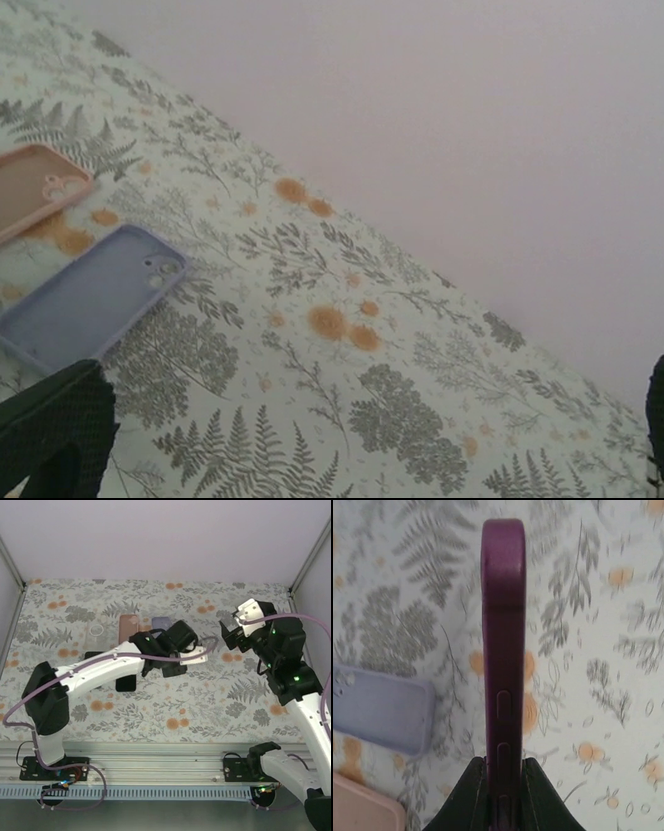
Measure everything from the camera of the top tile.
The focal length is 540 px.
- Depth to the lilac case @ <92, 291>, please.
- 45.0cm
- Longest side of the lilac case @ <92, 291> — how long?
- 15.2cm
